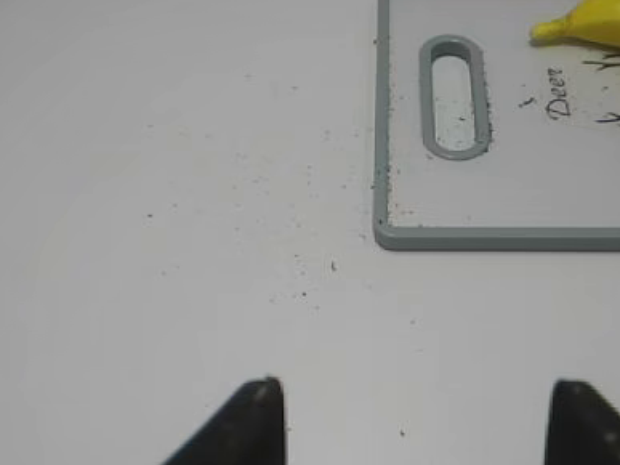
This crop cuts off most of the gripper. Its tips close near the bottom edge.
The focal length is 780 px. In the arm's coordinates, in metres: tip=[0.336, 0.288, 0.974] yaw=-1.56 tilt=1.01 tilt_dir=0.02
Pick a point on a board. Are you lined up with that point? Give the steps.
Board: at (558, 196)
Going straight down, the gripper lands: below the image
Error right in the image ≈ 0.080 m
Error up in the image ≈ 0.229 m
Image right, in the arm's axes = (cos(yaw), sin(yaw)) = (cos(-1.56), sin(-1.56)) = (0.011, -1.000)
Image up, in the arm's axes = (-sin(yaw), cos(yaw)) = (1.000, 0.011)
Move = error right * image right + error up * image up = 0.080 * (0.011, -1.000) + 0.229 * (1.000, 0.011) = (0.230, -0.077) m
New position = tip + move = (0.336, 0.288) + (0.230, -0.077) = (0.566, 0.211) m
Distance to move = sqrt(0.230^2 + (-0.077)^2) = 0.243 m
Lined up (within 0.02 m)? 0.243 >= 0.02, so no
